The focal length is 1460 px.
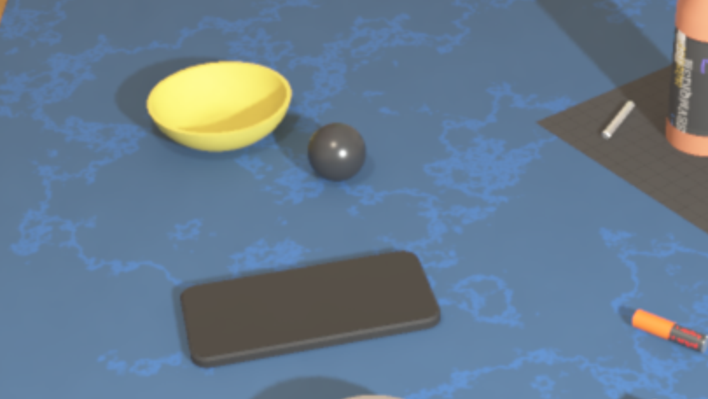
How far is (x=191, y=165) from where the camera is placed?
1013 millimetres

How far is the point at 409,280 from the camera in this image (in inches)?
34.73

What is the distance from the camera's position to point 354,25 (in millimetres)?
1171

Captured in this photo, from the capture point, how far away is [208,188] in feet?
3.244

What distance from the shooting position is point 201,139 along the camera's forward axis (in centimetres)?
99.2

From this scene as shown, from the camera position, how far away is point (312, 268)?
89.7 cm

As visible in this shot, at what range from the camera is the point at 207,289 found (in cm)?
88.5

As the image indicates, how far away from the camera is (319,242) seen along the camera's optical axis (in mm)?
932

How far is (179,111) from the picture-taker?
3.458ft

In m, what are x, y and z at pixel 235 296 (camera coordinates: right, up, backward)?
(-0.071, -0.058, -0.878)
